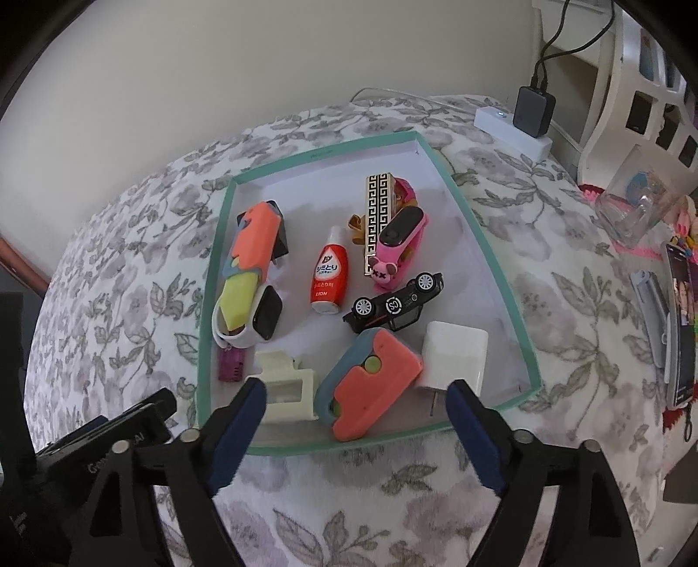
How much depth separates the spot at pixel 394,536 from the spot at pixel 422,190? Roughly is fine.
Answer: approximately 12 cm
How much depth separates the spot at pixel 337,378 from the spot at pixel 192,404? Roughly is fine.
Answer: approximately 4 cm
How much depth separates the spot at pixel 396,342 from the spot at pixel 307,195? Roughly is fine.
Answer: approximately 13 cm
Looking at this photo, what's the depth of the spot at pixel 469,273? Roughly is fine.
Answer: approximately 20 cm
